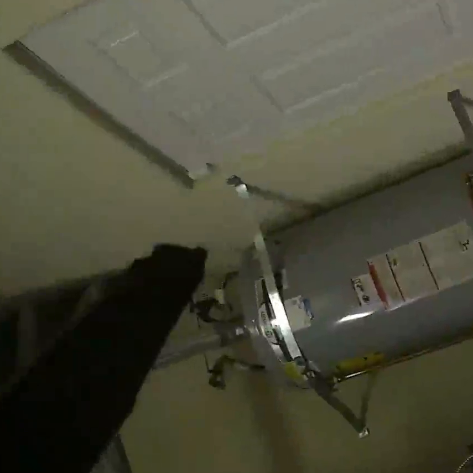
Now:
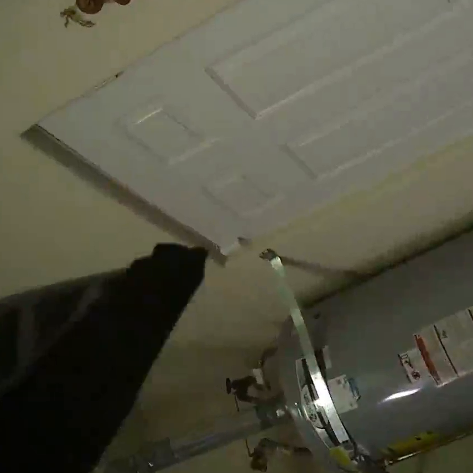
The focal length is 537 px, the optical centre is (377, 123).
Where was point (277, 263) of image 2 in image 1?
[242, 189]
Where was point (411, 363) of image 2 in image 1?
[362, 287]
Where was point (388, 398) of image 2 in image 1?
[340, 320]
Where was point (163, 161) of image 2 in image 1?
[137, 83]
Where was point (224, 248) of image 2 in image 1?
[193, 172]
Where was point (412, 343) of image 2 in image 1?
[364, 269]
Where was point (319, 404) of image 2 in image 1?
[275, 323]
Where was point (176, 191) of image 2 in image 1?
[149, 114]
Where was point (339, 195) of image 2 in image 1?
[305, 128]
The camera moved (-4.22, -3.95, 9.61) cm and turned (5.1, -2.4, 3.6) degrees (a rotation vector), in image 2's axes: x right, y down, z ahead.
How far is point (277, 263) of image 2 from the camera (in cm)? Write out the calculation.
Same point in image 1: (242, 189)
Lens distortion: small
Without the rotation = (242, 189) rotated by (-5.1, 2.4, -3.6) degrees = (270, 245)
Parallax in y = 245 - 263 = -18 px
Pixels from centre = 245 - 123 = 122 px
Depth = (focal length × move down - pixels from centre × move ahead) / parallax = (537 × (-3.95) - 122 × 9.61) / (-18) = (-2121.15 - 1172.42) / (-18) = -3293.57 / (-18) = 183.0 cm
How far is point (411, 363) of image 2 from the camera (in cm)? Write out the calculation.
Same point in image 1: (362, 287)
Lens distortion: too large to triangulate
Estimated depth ≈ 169.3 cm
